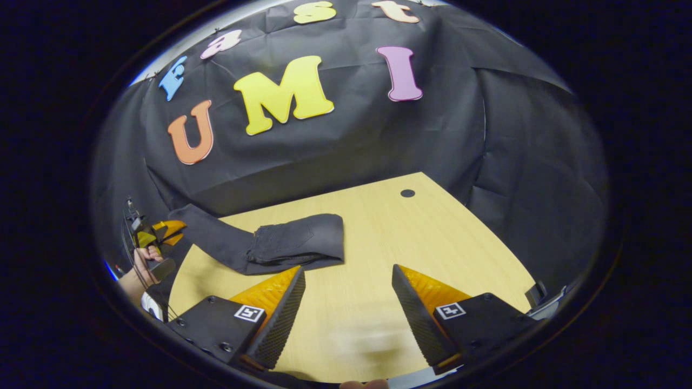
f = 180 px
Depth to pixel [283, 138], please. A rough figure will do. Tell me briefly.
Answer:
Relative to the camera, pixel [283, 138] sits at a depth of 59 cm.
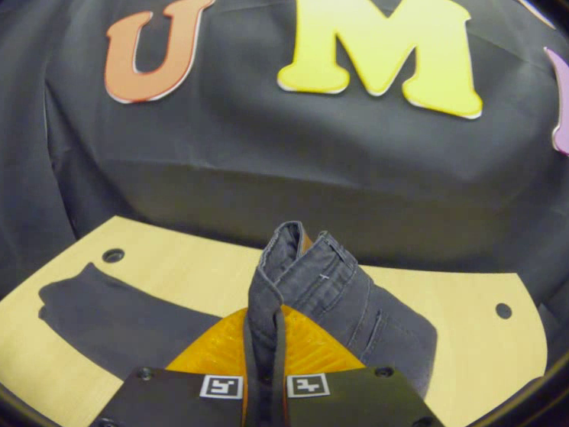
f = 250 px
Depth to pixel [195, 276], please. A rough figure will do. Tell me briefly.
Answer:
Relative to the camera, pixel [195, 276] sits at a depth of 42 cm.
